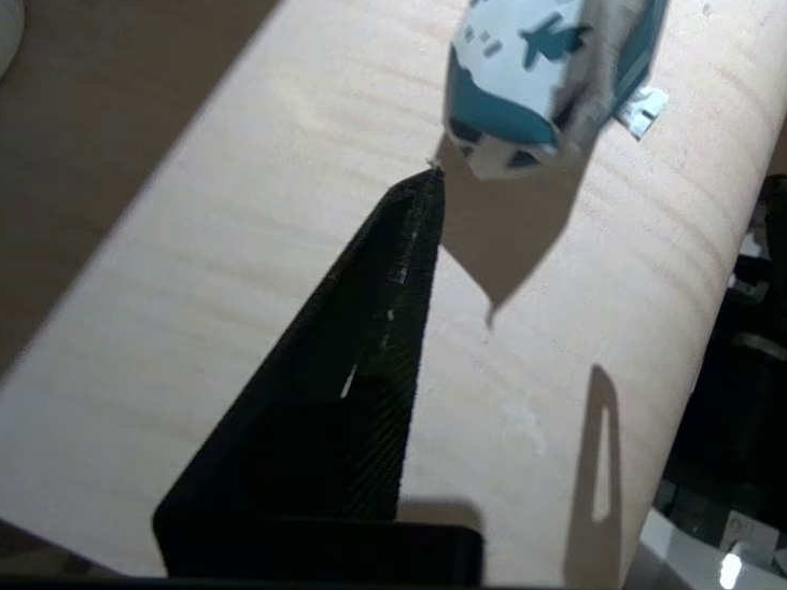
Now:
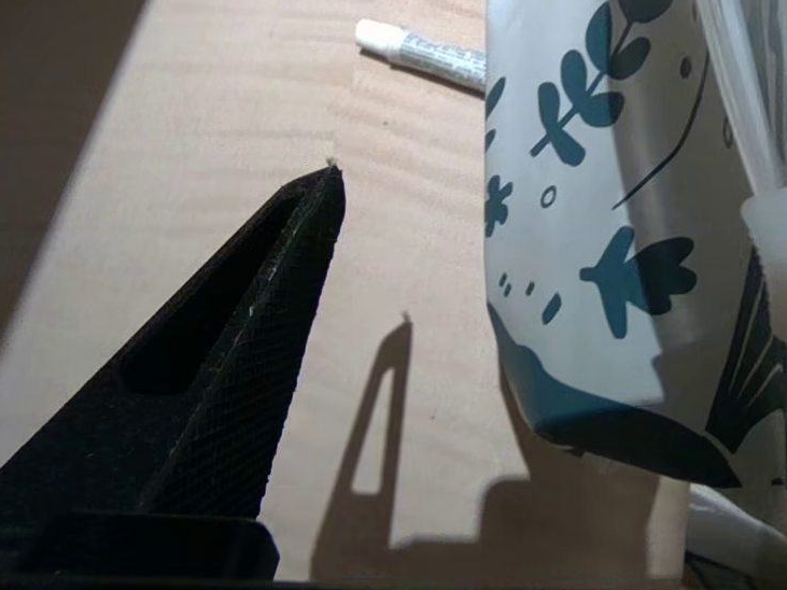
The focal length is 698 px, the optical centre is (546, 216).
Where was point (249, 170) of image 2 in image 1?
[381, 100]
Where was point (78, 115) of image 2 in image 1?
[250, 12]
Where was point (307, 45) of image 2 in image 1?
[452, 12]
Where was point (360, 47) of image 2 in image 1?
hidden
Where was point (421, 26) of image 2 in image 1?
hidden
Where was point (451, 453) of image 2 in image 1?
[491, 373]
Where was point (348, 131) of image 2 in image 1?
hidden
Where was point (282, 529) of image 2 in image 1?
hidden
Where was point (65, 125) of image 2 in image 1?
[237, 17]
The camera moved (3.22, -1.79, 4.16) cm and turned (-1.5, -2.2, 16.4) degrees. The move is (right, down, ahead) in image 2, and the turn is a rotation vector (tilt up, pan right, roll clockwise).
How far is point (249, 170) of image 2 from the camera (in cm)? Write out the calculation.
Match in image 1: (381, 100)
Lens distortion: small
Without the rotation = (381, 100) rotated by (1.5, 2.2, -16.4) degrees = (380, 130)
Disparity in x = 380 − 249 = 131 px
Pixels from centre = 380 − 546 = -166 px
Depth = (focal length × move right − pixels from centre × move ahead) ÷ disparity = (698 × 3.22 − (-166) × 4.16) ÷ 131 = (2247.56 − (-690.56)) ÷ 131 = 2938.12 ÷ 131 = 22.4 cm
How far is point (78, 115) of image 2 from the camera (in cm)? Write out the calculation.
Match in image 1: (250, 12)
Lens distortion: small
Without the rotation = (250, 12) rotated by (1.5, 2.2, -16.4) degrees = (232, 83)
Disparity in x = 232 − 78 = 154 px
Pixels from centre = 232 − 546 = -314 px
Depth = (focal length × move right − pixels from centre × move ahead) ÷ disparity = (698 × 3.22 − (-314) × 4.16) ÷ 154 = (2247.56 − (-1306.24)) ÷ 154 = 3553.8 ÷ 154 = 23.1 cm
